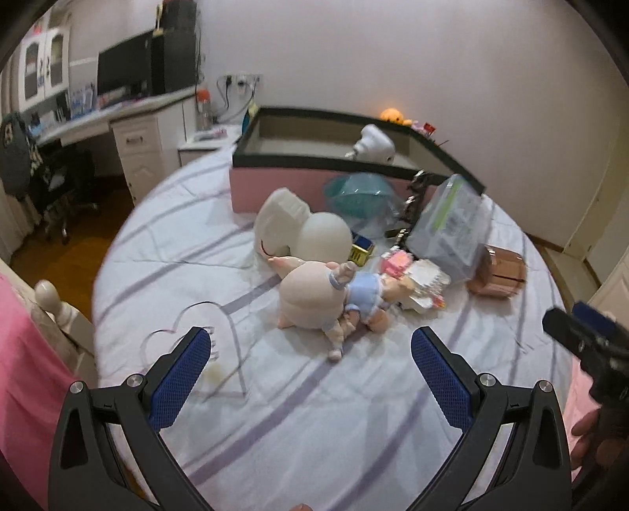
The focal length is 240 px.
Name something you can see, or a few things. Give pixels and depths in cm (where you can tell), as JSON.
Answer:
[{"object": "teal bowl", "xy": [360, 194], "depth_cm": 19.9}, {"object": "clear heart-shaped plate", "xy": [226, 347]}, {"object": "rose-gold can", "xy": [497, 271], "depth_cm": 15.8}, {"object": "clear plastic box", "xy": [448, 224]}, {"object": "doll", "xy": [326, 295], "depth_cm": 12.7}, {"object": "striped white cloth", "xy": [314, 432], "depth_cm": 10.0}]

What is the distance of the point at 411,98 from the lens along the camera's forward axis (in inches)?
43.89

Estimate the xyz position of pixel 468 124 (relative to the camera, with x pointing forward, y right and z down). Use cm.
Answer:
(115.1, 105.1, -88.1)

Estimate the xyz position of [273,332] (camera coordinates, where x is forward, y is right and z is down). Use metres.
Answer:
(0.140, -0.021, 0.045)

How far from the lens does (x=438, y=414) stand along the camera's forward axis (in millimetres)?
107

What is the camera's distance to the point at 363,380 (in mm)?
124

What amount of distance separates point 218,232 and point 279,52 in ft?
4.499

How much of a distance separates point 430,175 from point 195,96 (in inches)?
55.33

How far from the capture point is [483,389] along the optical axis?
2.20 inches

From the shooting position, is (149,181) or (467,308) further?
(149,181)

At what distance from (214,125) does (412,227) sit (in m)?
1.480

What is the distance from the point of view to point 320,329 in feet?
0.478

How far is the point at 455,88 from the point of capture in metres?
1.003

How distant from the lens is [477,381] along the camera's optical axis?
0.198 ft

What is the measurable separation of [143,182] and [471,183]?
53.17 inches

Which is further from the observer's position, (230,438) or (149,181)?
(149,181)

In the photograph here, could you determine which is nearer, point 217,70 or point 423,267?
point 423,267

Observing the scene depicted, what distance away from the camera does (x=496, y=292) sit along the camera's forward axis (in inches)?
6.58
